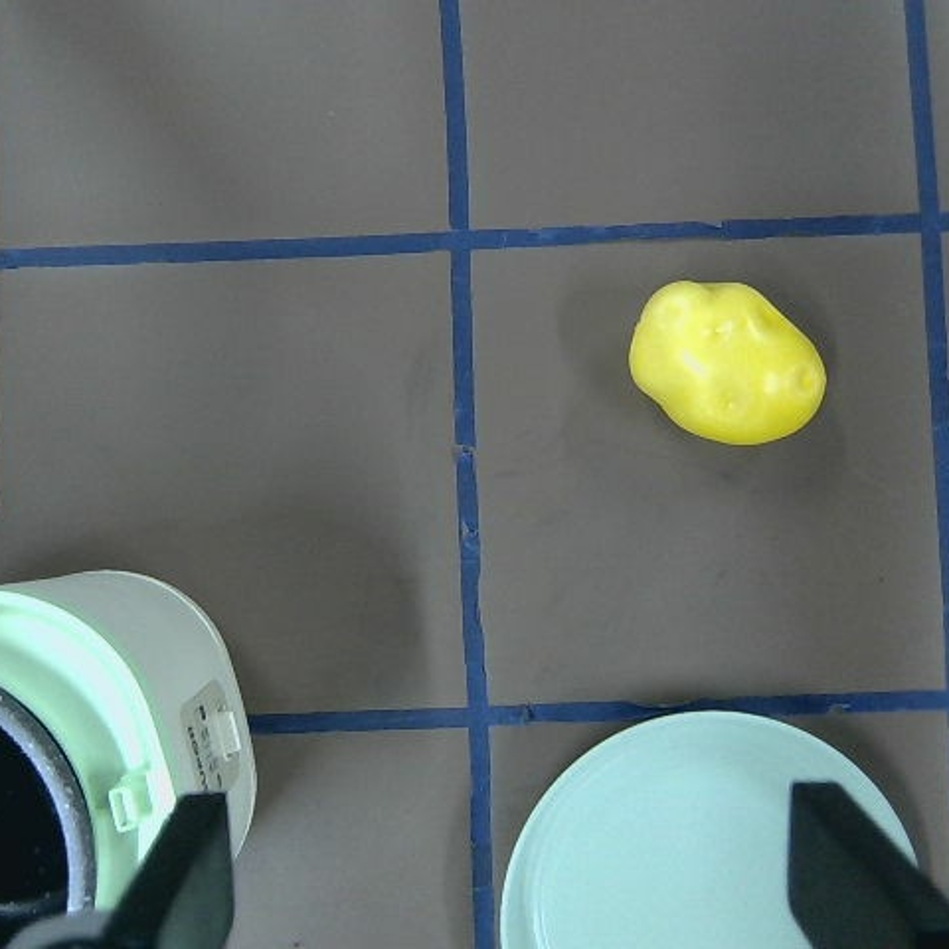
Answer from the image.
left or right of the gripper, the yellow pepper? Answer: Right
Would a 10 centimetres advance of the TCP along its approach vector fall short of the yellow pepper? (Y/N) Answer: Y
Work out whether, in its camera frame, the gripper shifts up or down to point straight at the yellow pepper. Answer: Up
